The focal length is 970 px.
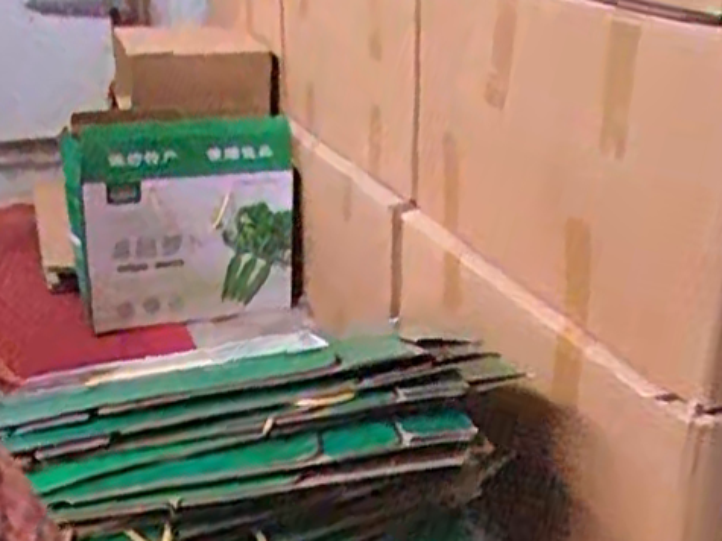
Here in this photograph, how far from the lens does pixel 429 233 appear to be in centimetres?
127.4

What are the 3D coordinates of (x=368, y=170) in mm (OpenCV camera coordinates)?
(12, -154, 1502)

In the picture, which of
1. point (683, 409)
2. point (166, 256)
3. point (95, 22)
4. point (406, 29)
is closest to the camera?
point (683, 409)

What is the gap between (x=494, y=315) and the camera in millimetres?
1166

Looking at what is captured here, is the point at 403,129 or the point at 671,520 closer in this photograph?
the point at 671,520

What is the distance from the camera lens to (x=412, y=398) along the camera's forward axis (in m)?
0.86

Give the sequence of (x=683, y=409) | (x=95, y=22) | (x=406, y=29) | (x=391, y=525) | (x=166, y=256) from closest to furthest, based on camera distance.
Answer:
1. (x=683, y=409)
2. (x=391, y=525)
3. (x=406, y=29)
4. (x=166, y=256)
5. (x=95, y=22)

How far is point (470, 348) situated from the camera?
0.89 m

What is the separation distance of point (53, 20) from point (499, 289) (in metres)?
1.61

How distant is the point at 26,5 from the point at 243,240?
1040 mm

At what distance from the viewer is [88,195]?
5.301ft

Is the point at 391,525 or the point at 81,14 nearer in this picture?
the point at 391,525

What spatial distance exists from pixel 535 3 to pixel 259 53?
1186 mm

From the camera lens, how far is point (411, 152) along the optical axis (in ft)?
4.44

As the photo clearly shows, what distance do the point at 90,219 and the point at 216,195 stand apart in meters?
0.22

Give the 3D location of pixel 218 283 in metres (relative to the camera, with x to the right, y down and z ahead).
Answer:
(-0.256, 0.023, 1.732)

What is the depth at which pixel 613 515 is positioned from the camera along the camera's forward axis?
39.63 inches

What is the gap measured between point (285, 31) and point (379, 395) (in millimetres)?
1130

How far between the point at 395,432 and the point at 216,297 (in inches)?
37.79

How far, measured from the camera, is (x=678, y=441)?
880 mm

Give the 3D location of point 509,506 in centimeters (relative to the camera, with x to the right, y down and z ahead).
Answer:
(16.5, 26.2, 108.0)

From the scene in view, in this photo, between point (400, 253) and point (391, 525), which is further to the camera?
point (400, 253)

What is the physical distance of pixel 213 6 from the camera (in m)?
2.12
